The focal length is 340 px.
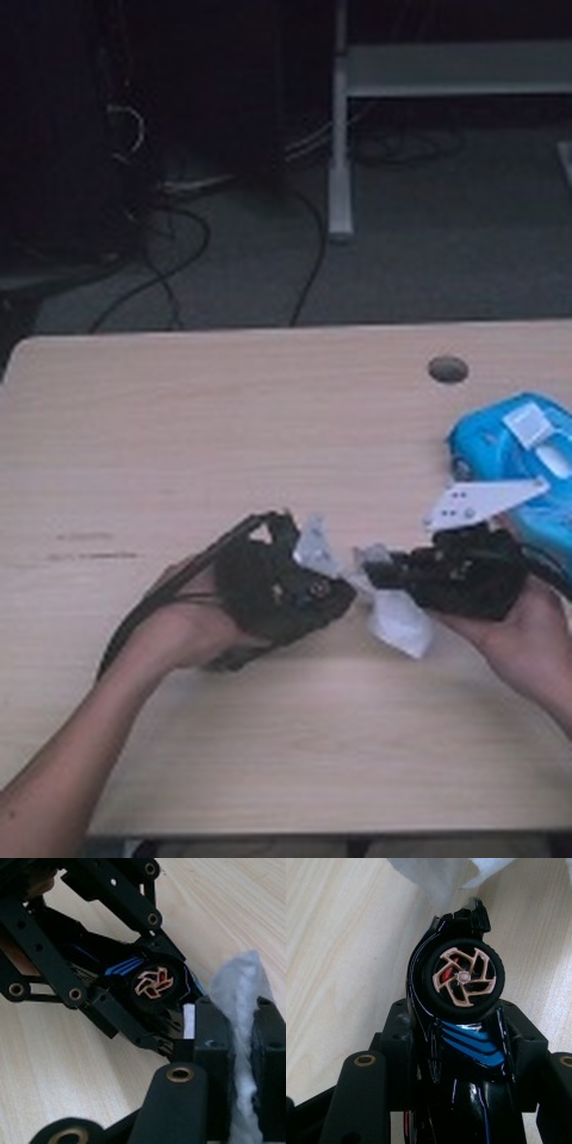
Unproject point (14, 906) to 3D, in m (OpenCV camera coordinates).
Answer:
(-0.047, -0.035, 0.133)

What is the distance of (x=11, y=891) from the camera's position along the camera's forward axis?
0.443ft

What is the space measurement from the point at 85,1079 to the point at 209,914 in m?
0.16

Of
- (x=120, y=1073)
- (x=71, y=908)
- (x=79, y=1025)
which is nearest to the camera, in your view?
(x=120, y=1073)

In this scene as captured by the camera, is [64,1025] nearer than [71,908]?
Yes

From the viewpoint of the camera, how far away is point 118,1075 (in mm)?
195

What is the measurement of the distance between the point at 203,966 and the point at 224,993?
0.14 metres

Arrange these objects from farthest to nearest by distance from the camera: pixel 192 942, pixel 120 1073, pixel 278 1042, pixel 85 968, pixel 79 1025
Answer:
pixel 192 942 → pixel 79 1025 → pixel 120 1073 → pixel 85 968 → pixel 278 1042

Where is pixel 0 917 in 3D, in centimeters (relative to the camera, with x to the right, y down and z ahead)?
(-5.1, -3.1, 13.2)

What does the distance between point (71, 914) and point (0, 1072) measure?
151 mm

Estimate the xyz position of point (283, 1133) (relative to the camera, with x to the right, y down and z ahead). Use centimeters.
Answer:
(3.3, 3.1, 7.4)

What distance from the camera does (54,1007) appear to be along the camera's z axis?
0.24 meters

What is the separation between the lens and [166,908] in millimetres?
281

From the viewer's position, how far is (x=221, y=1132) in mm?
77

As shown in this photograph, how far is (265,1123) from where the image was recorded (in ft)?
0.24

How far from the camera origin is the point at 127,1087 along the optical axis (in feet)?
0.62

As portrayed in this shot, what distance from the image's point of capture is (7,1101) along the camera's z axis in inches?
8.01

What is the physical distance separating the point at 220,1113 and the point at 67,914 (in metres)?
0.27

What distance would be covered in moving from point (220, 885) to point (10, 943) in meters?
0.20

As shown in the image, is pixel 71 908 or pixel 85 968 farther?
pixel 71 908

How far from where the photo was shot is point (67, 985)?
0.14 metres

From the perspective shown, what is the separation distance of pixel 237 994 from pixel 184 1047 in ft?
0.07

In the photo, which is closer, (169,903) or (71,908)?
(169,903)
